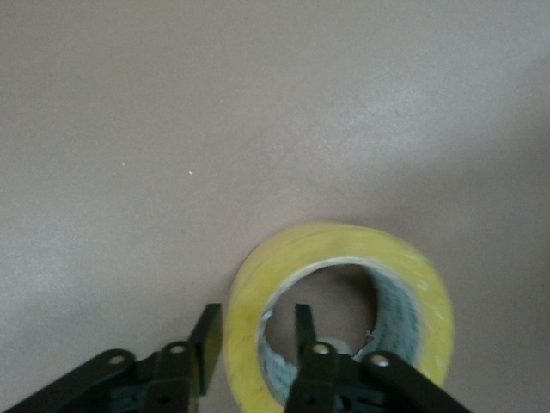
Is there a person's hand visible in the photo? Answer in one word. No
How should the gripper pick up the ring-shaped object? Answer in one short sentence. Put one finger inside the hole and the other outside, then close gently on the rim.
Tell me the distance from the viewpoint to the tape at pixel (339,305). (Unit: inches) A rough figure will do. Somewhere near 8 inches.
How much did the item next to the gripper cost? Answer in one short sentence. I can't tell its price from the photo.
